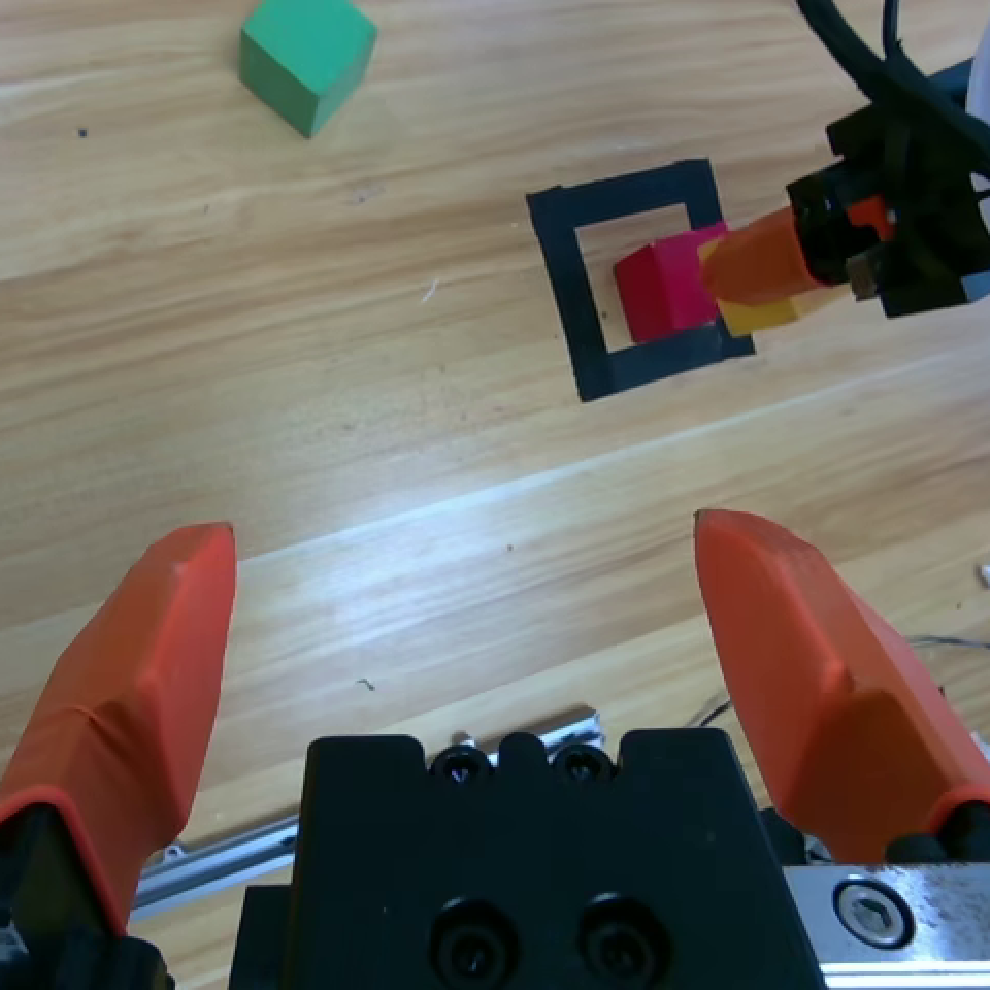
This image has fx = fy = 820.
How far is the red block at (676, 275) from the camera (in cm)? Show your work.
Real size ≈ 4.0 cm
Endpoints: (666, 239), (691, 326)
Apparent size = √((691 - 666)² + (326 - 239)²) = 91 px
Distance = focal length · real size / apparent size = 820 · 4.0 / 91 = 36.0 cm
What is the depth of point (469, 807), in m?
0.071
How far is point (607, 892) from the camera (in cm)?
6.3
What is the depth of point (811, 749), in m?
0.101
